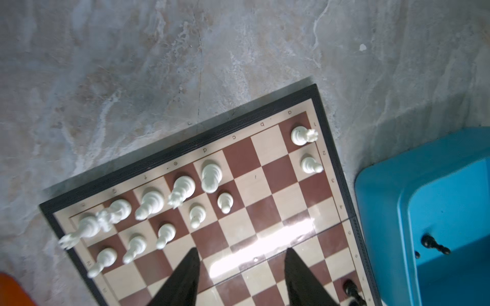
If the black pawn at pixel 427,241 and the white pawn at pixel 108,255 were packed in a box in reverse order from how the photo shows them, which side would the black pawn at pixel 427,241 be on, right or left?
Left

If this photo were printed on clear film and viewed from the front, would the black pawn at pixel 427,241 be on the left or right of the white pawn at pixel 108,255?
Right

